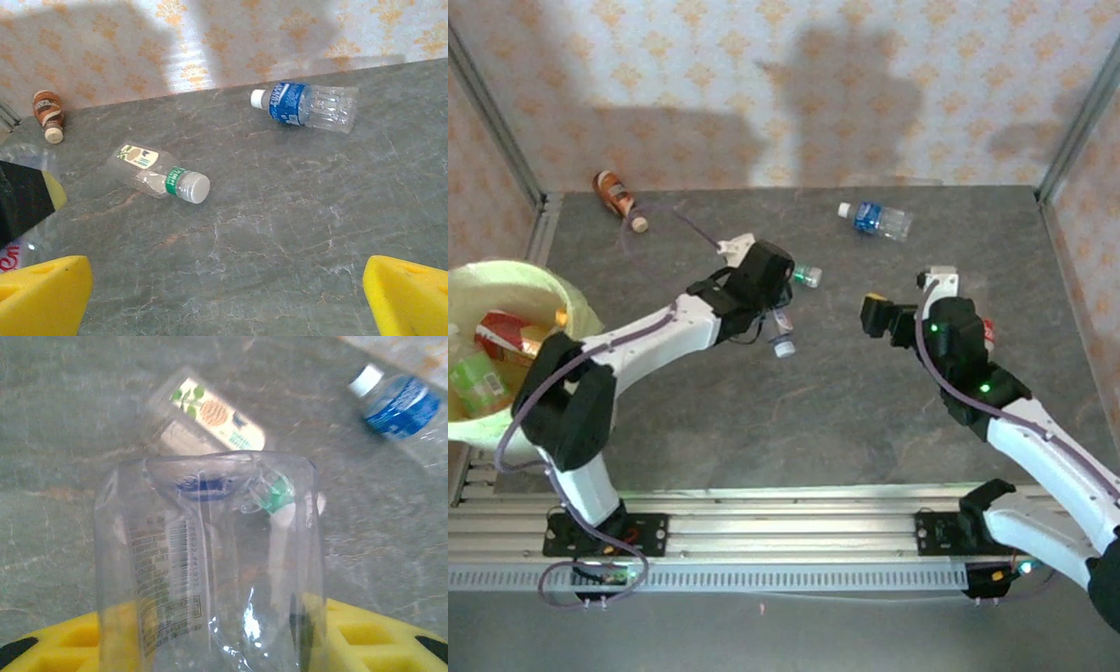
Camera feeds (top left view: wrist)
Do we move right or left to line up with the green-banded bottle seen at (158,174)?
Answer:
Left
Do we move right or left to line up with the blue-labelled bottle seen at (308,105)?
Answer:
Right
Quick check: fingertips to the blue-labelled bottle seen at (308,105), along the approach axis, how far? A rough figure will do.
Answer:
32cm
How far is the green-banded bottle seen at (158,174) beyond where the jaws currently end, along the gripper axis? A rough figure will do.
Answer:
26cm
